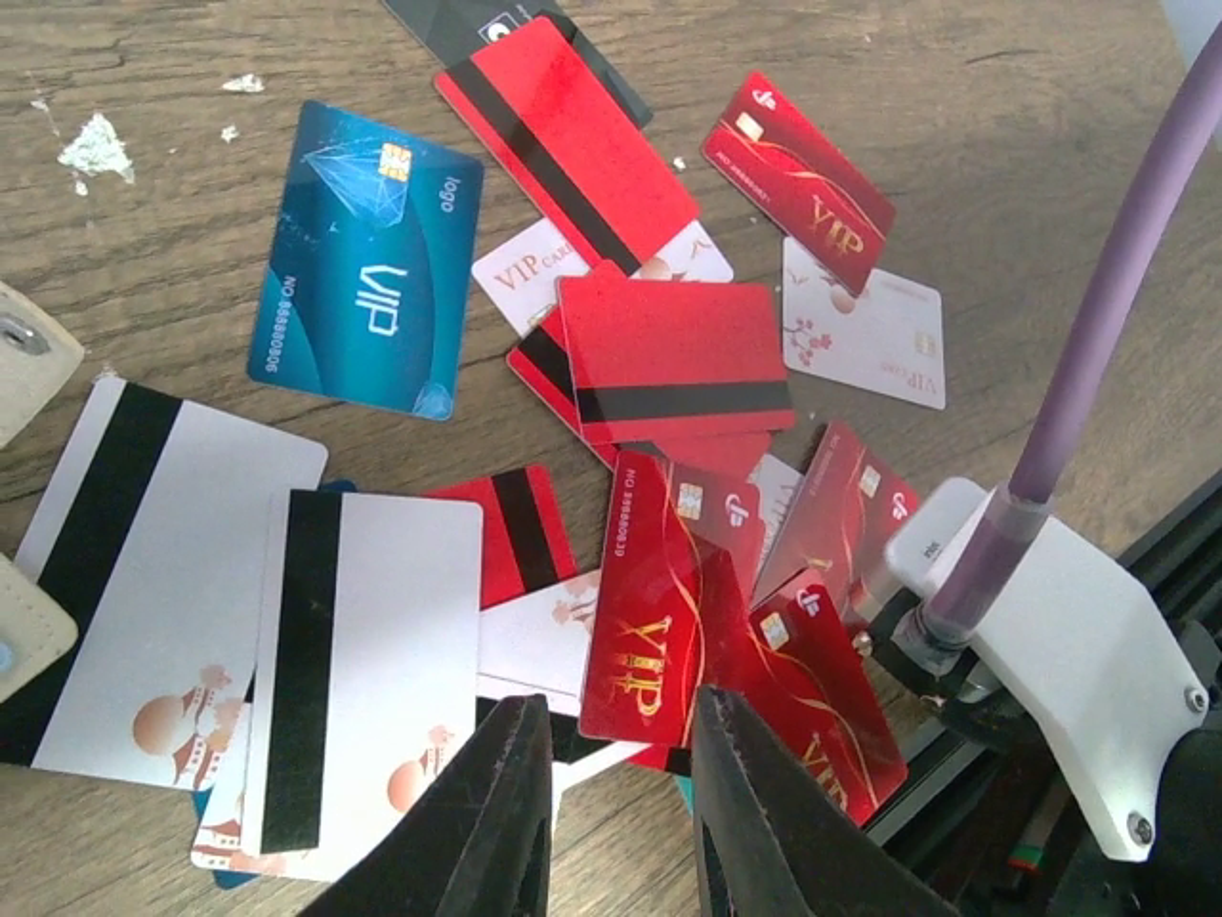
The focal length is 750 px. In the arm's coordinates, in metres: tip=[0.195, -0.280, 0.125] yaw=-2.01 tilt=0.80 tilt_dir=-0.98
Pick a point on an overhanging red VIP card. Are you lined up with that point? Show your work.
Overhanging red VIP card: pixel (684, 530)
Spot straight below the gripper: (419, 690)
Error right in the picture ≈ 0.081 m
Error up in the picture ≈ 0.046 m
Picture right, in the arm's axes = (cos(yaw), sin(yaw)) = (cos(-2.01), sin(-2.01)) = (-0.425, -0.905)
Picture up, in the arm's axes = (-sin(yaw), cos(yaw)) = (0.905, -0.425)
Move = error right * picture right + error up * picture up = 0.081 * (-0.425, -0.905) + 0.046 * (0.905, -0.425) = (0.007, -0.093) m
Target = tip + move = (0.195, -0.280) + (0.007, -0.093) = (0.202, -0.373) m
Length of the move = sqrt(0.007^2 + (-0.093)^2) = 0.093 m
Lined up (within 0.02 m)? 0.093 >= 0.02, so no
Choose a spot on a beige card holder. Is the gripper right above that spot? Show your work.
Beige card holder: pixel (41, 354)
Spot straight below the gripper: (419, 690)
Error right in the picture ≈ -0.086 m
Error up in the picture ≈ 0.069 m
Picture right, in the arm's axes = (cos(yaw), sin(yaw)) = (cos(-2.01), sin(-2.01)) = (-0.425, -0.905)
Picture up, in the arm's axes = (-sin(yaw), cos(yaw)) = (0.905, -0.425)
Move = error right * picture right + error up * picture up = -0.086 * (-0.425, -0.905) + 0.069 * (0.905, -0.425) = (0.099, 0.049) m
Target = tip + move = (0.195, -0.280) + (0.099, 0.049) = (0.294, -0.231) m
Length of the move = sqrt(0.099^2 + 0.049^2) = 0.110 m
Lined up (within 0.02 m)? 0.110 >= 0.02, so no
